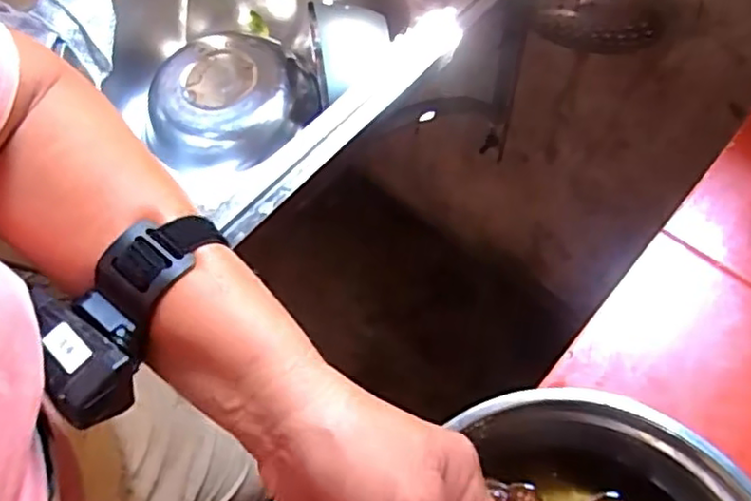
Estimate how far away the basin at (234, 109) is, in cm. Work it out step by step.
Edges: (146, 107), (321, 107)
Physical size ≈ 20.1 cm
Apparent size = 321 − 146 = 175 px
Focal length ≈ 660 px
Distance = focal length × physical size / apparent size = 660 × 20.1 / 175 = 75.8 cm
